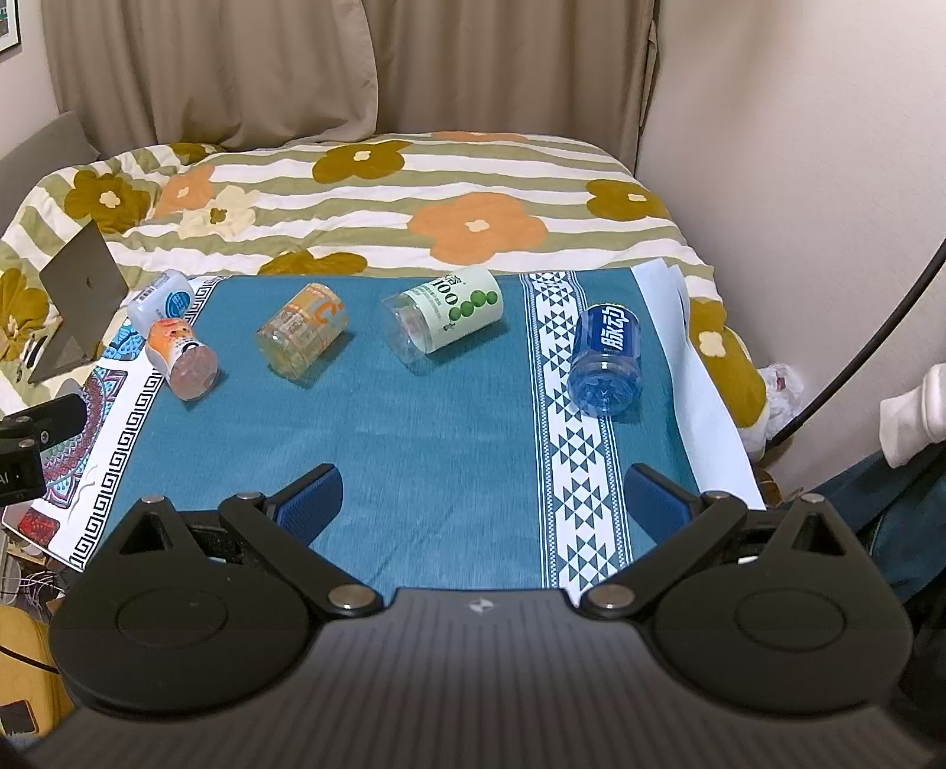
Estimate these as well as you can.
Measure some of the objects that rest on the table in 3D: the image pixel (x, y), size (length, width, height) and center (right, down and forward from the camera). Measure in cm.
blue plastic bottle: [604, 379]; [8.5, 6.0, 6.1]; [11.5, -1.8, 38.4] cm
clear bottle with orange label: [291, 341]; [8.3, 4.8, 5.8]; [-15.8, -4.2, 39.8] cm
clear bottle with green label: [421, 320]; [10.8, 5.6, 6.1]; [-2.6, -6.1, 41.4] cm

